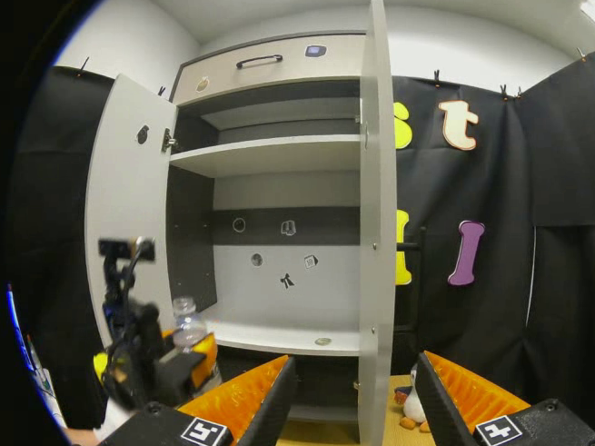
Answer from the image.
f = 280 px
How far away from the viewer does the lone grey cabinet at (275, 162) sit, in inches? 26.6 inches
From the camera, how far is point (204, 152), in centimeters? 56.8 centimeters
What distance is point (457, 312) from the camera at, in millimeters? 912 millimeters
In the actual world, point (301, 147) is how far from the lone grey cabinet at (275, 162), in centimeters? 15.1 centimeters
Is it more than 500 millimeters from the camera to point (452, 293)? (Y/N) Y
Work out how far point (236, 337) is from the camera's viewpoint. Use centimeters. 60.6 centimeters
